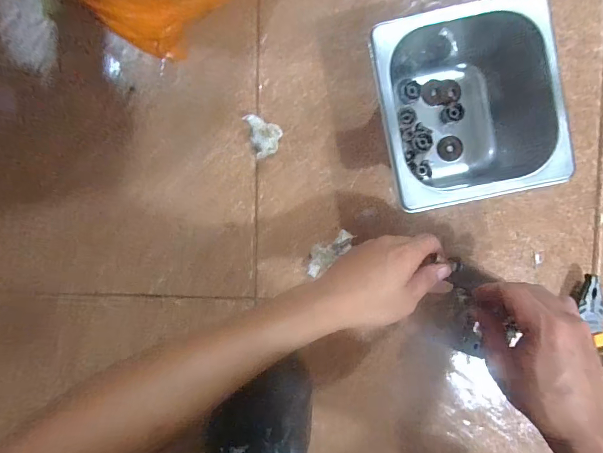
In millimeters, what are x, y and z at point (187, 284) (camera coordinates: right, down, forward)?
(-137, 70, 433)

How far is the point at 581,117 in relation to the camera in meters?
0.400

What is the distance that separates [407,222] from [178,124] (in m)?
0.294

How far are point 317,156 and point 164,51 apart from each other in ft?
0.704

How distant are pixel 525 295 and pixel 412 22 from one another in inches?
10.30

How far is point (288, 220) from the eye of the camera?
0.425 metres

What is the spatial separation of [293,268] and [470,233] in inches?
8.44

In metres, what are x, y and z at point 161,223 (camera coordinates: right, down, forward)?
(-0.168, -0.003, 0.432)

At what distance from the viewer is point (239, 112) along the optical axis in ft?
1.378

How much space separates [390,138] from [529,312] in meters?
0.184

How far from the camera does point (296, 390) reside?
40.8cm

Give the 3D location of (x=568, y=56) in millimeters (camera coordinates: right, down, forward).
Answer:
(304, -194, 396)

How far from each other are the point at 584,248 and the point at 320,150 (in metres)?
0.333

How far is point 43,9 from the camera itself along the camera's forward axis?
0.418m

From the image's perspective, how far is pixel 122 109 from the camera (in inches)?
16.82

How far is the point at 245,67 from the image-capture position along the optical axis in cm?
41.7

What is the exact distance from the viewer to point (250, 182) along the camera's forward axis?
1.392 feet

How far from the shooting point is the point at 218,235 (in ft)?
1.405
